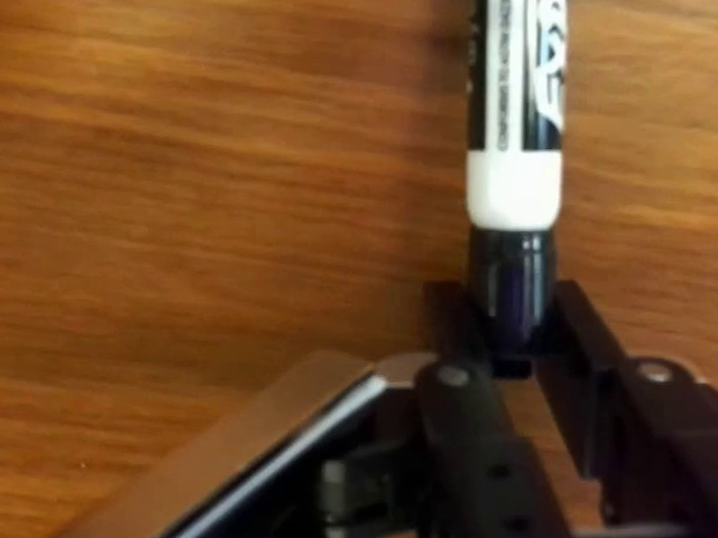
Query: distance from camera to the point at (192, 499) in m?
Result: about 0.10 m
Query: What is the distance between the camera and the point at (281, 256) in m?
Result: about 0.19 m
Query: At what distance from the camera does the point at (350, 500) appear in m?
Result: about 0.12 m
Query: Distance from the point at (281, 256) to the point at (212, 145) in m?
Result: about 0.03 m
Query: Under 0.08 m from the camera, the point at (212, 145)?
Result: no
